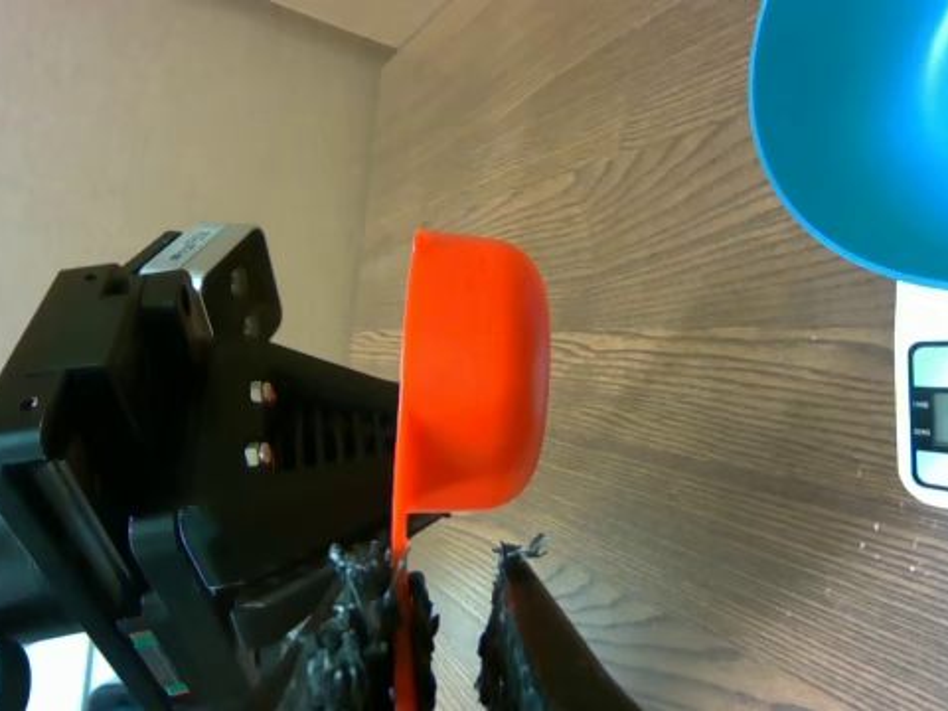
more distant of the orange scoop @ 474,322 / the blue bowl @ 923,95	blue bowl
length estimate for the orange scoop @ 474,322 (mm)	56
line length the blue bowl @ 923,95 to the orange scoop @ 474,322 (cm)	21
